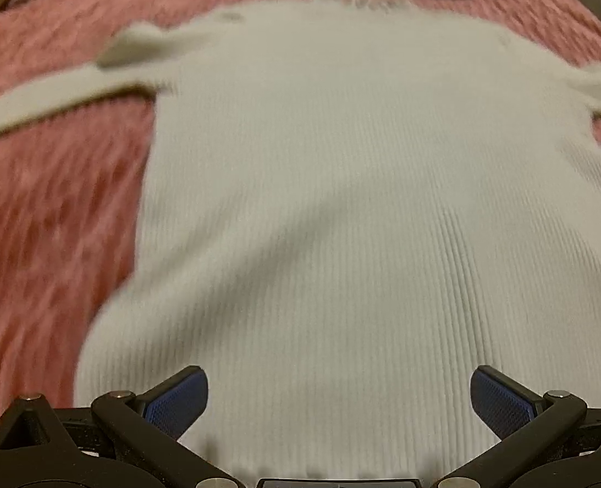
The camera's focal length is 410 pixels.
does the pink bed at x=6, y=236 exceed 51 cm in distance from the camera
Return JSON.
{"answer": false}
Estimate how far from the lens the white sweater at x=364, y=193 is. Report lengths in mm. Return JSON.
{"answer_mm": 250}
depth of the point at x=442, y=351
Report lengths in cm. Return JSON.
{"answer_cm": 20}
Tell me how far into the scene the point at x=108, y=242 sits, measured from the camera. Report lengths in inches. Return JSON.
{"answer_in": 9}
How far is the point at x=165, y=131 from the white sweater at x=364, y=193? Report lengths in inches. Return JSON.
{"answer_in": 6}
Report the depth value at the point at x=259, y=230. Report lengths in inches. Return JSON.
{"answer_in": 9}
